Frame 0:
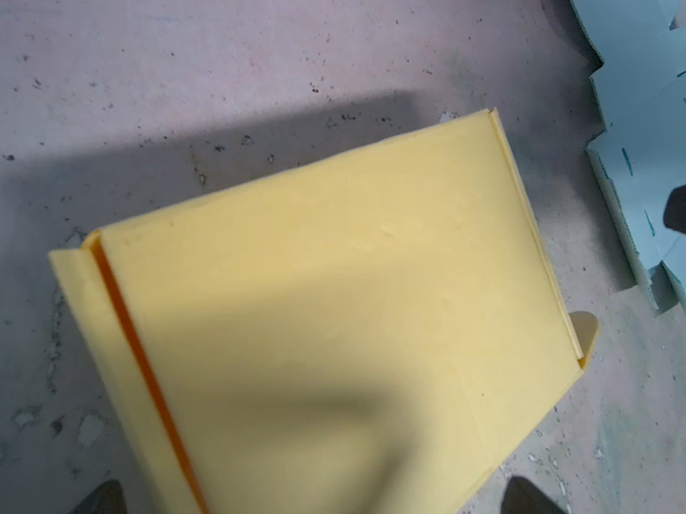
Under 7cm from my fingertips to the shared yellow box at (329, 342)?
yes
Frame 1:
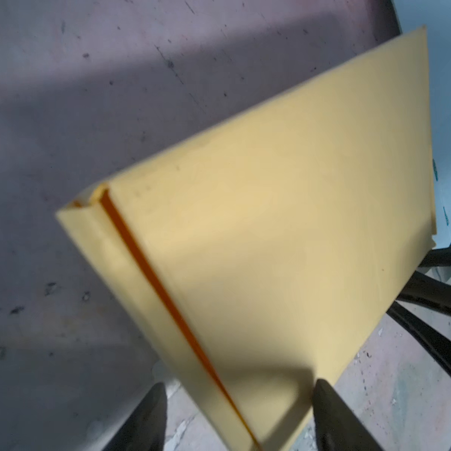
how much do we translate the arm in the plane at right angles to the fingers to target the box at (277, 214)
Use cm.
right 1.2, up 6.2
